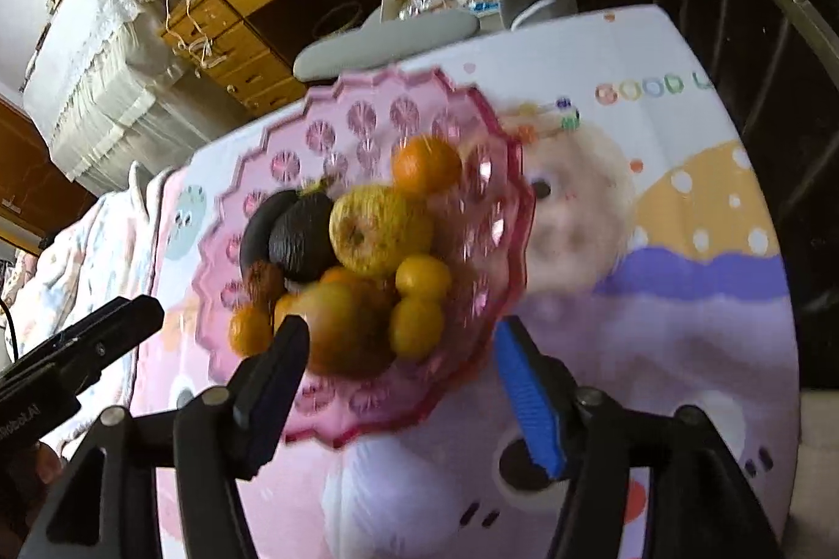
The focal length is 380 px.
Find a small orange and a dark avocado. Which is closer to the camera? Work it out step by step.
Small orange: pixel (425, 166), depth ~ 23.7 cm
Dark avocado: pixel (299, 246), depth ~ 27.1 cm
Compare the depths: 23.7 < 27.1
Answer: small orange
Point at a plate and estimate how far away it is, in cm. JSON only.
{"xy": [347, 129], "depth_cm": 31.6}
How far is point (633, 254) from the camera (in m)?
0.209
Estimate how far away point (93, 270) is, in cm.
92.0
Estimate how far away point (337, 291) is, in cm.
20.0
